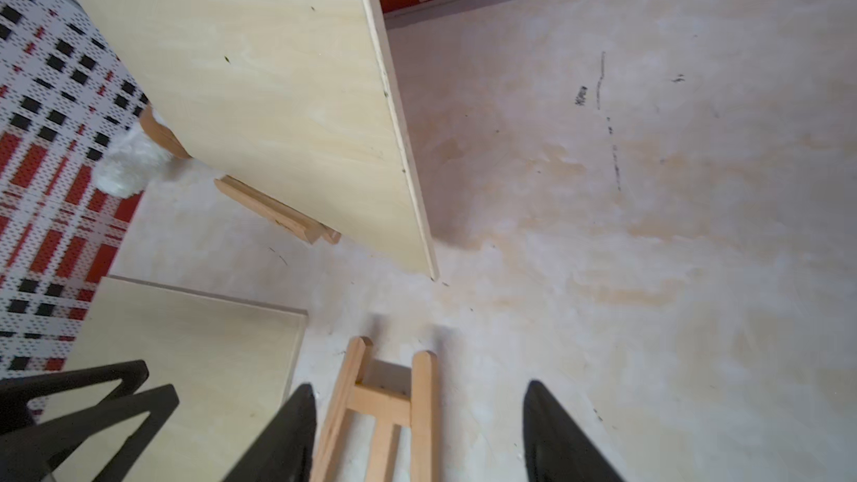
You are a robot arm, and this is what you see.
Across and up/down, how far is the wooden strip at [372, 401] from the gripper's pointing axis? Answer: 1.4 inches left; 7.2 inches down
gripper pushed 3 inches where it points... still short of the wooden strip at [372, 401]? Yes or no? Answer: yes
